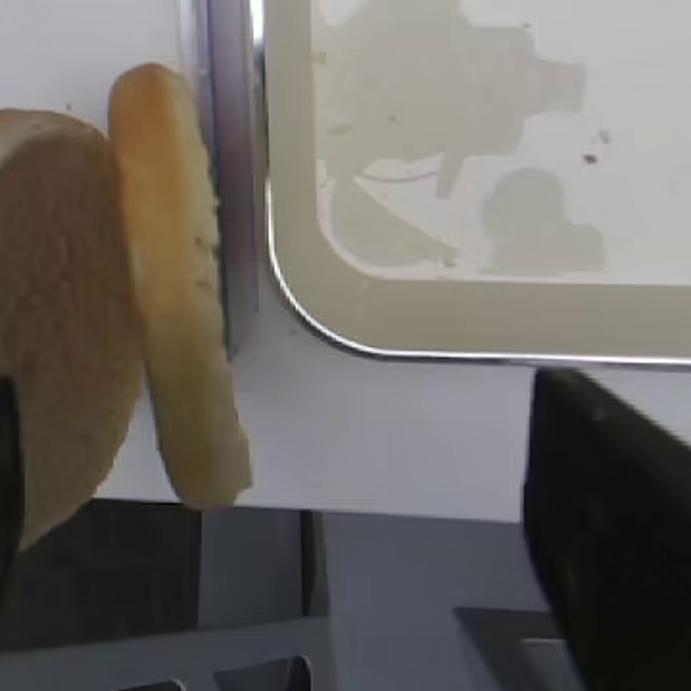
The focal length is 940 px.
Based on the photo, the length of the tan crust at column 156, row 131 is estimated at 8cm.
